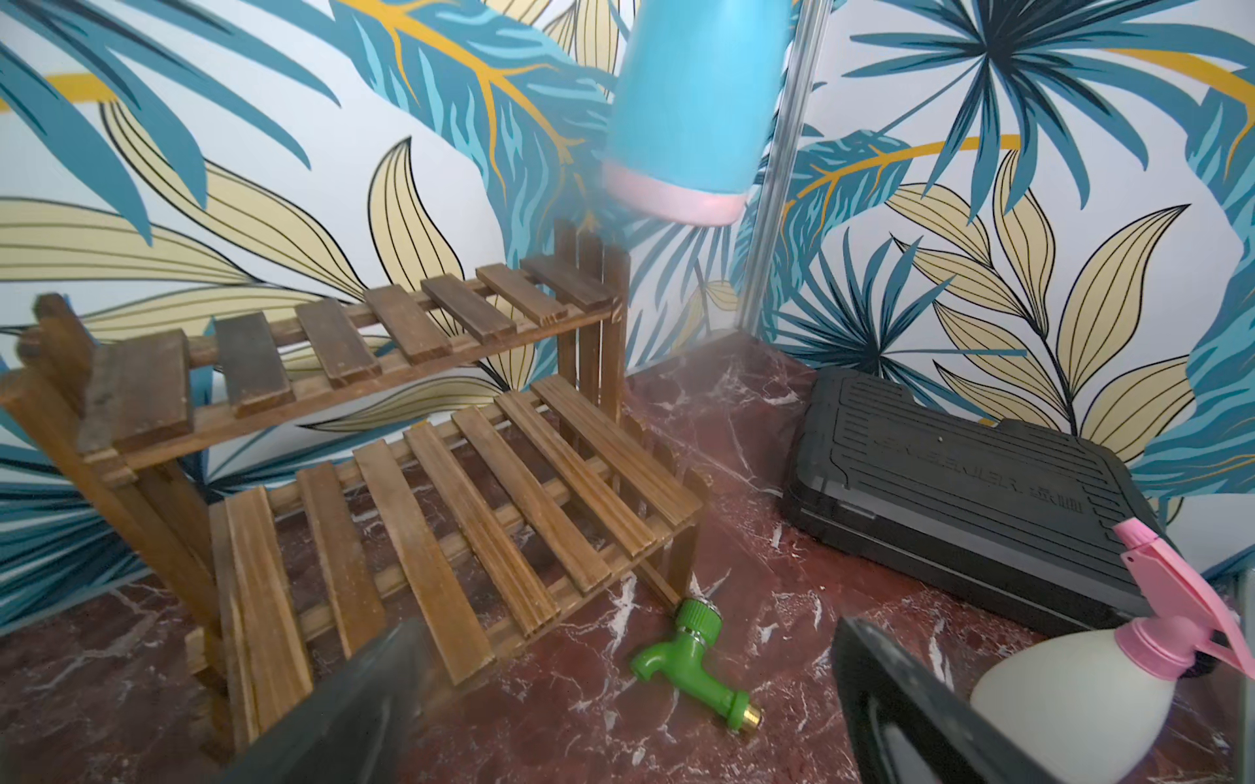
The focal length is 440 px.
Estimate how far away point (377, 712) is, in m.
0.08
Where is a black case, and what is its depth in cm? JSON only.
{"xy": [987, 510], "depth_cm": 46.2}
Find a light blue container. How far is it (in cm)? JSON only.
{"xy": [703, 63], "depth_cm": 19.0}
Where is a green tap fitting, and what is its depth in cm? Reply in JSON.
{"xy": [673, 657], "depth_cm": 37.7}
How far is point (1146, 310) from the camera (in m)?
0.52
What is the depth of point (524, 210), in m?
0.55
